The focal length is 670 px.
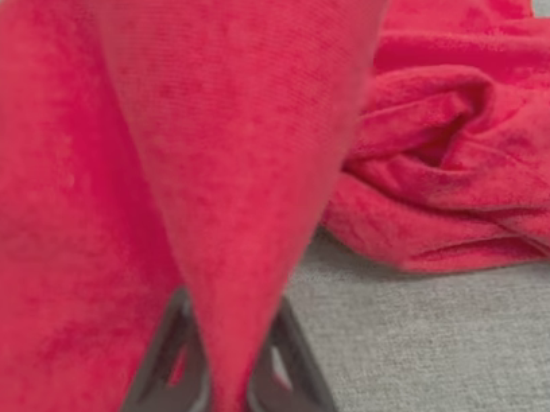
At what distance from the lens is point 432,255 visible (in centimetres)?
20.6

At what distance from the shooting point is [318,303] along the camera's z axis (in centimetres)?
19.9

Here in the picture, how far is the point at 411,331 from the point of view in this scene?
202 mm

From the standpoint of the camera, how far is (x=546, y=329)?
21.5 cm

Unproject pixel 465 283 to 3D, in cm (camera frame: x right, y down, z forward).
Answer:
(5.9, 2.5, 21.6)

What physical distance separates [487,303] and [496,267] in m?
0.015

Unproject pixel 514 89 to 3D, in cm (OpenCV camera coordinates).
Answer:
(7.1, -3.5, 21.1)

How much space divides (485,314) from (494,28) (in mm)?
93

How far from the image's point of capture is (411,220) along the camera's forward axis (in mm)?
194

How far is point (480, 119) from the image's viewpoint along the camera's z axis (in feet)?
0.628

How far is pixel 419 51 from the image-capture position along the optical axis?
7.83 inches

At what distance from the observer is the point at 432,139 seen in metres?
0.194

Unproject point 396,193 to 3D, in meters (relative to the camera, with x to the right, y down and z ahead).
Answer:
(0.034, -0.004, 0.193)

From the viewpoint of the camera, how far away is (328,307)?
0.653 ft
